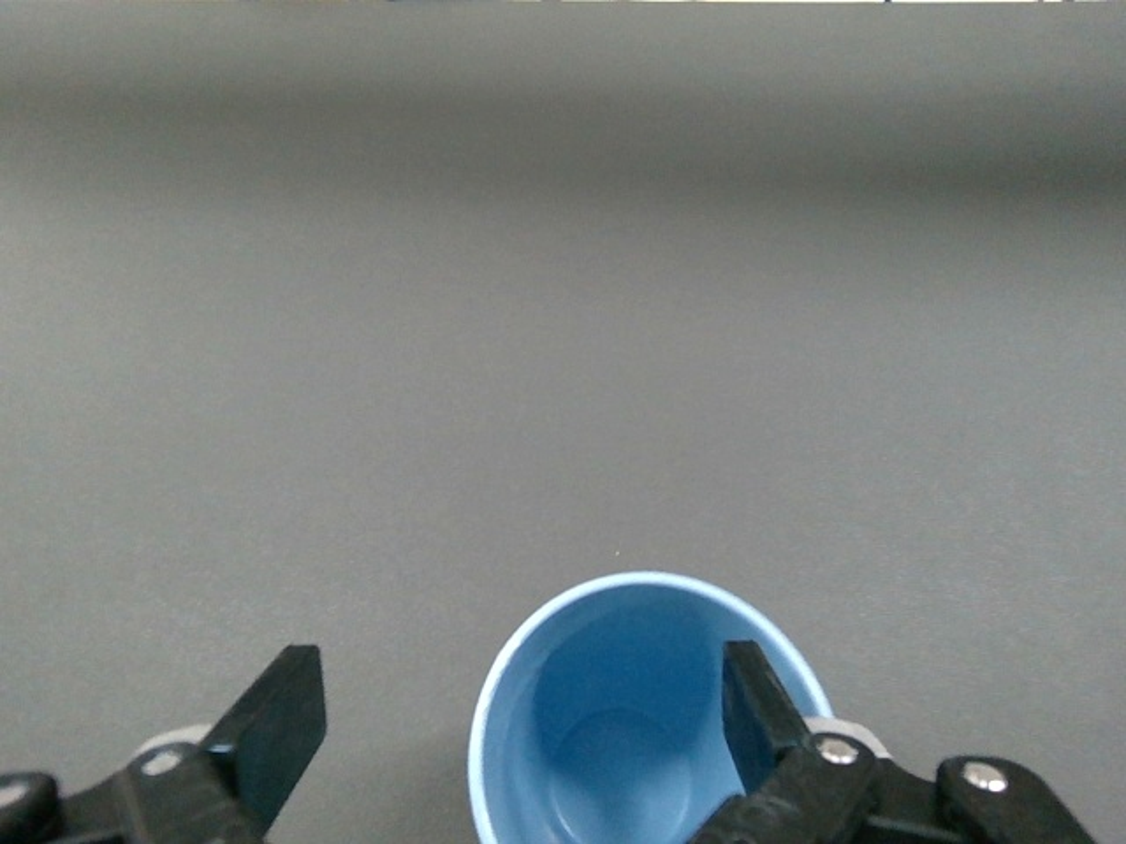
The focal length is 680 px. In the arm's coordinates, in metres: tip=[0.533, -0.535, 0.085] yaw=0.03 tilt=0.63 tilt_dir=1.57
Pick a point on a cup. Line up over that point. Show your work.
Cup: at (595, 737)
Spot straight below the gripper: (527, 696)
Error right in the picture ≈ 0.020 m
Error up in the picture ≈ -0.003 m
Picture right, in the arm's axes = (cos(yaw), sin(yaw)) = (cos(0.03), sin(0.03)) = (1.000, 0.030)
Picture up, in the arm's axes = (-sin(yaw), cos(yaw)) = (-0.030, 1.000)
Move = error right · picture right + error up · picture up = 0.020 · (1.000, 0.030) + (-0.003) · (-0.030, 1.000) = (0.020, -0.002) m
New position = tip + move = (0.533, -0.535) + (0.020, -0.002) = (0.553, -0.537) m
Distance to move = √(0.020² + (-0.002)²) = 0.02010 m
Lined up before the move (within 0.02 m)? 0.02010 ≥ 0.02, so no
